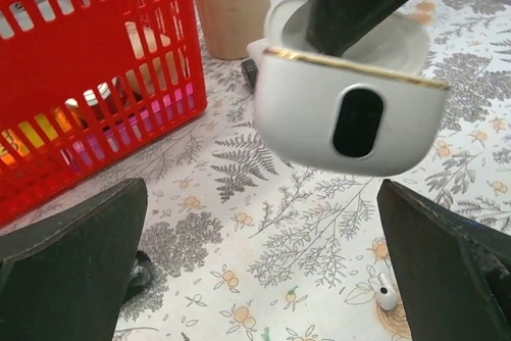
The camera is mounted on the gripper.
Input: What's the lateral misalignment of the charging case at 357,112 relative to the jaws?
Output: 2.4 cm to the right.
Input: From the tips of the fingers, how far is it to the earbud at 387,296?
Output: 21.6 cm.
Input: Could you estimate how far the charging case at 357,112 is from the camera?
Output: 10.1 cm.
